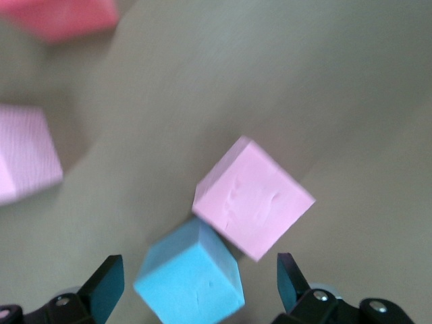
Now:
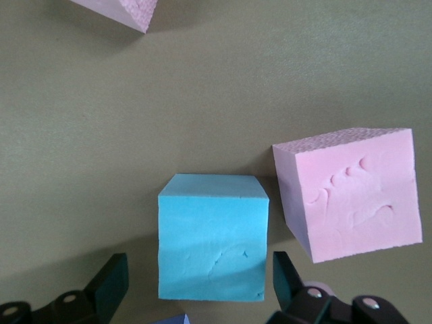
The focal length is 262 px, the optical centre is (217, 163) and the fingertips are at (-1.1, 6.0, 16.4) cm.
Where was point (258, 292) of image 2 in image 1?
[238, 300]
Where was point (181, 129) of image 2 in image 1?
[131, 214]
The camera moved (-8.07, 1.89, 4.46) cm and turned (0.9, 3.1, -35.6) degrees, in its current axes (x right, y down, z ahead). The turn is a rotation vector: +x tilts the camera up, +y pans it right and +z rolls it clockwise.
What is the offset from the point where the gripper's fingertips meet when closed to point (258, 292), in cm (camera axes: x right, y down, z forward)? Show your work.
In image 1: (238, 300)
Lens distortion: small
Without the rotation = (238, 300) rotated by (-0.9, -3.1, 35.6) degrees = (139, 288)
Parallax in x = 139 − 258 = -119 px
Pixels from centre = 139 − 217 = -78 px
Depth = (focal length × move right − pixels from centre × move ahead) / parallax = (262 × (-8.07) − (-78) × 4.46) / (-119) = (-2114.34 − (-347.88)) / (-119) = -1766.46 / (-119) = 14.8 cm
Right of the camera = (x − centre x) × depth / focal length = (258 − 217) × 14.8 / 262 = 2.3 cm
Down from the camera = (y − centre y) × depth / focal length = (292 − 163) × 14.8 / 262 = 7.3 cm
Offset = (right, down, depth) − fingertips = (2.3, 7.3, 14.8) − (-1.1, 6.0, 16.4) = (3.4, 1.3, -1.6) cm
Would the fingertips close on that exact spot? maybe
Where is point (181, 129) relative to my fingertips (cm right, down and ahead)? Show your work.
In image 1: (131, 214)
Lens distortion: small
Without the rotation = (131, 214) rotated by (-0.9, -3.1, 35.6) degrees = (100, 154)
Parallax in x = 100 − 181 = -81 px
Pixels from centre = 100 − 217 = -117 px
Depth = (focal length × move right − pixels from centre × move ahead) / parallax = (262 × (-8.07) − (-117) × 4.46) / (-81) = (-2114.34 − (-521.82)) / (-81) = -1592.52 / (-81) = 19.7 cm
Right of the camera = (x − centre x) × depth / focal length = (181 − 217) × 19.7 / 262 = -2.7 cm
Down from the camera = (y − centre y) × depth / focal length = (129 − 163) × 19.7 / 262 = -2.6 cm
Offset = (right, down, depth) − fingertips = (-2.7, -2.6, 19.7) − (-1.1, 6.0, 16.4) = (-1.6, -8.6, 3.3) cm
Would the fingertips close on that exact spot? no
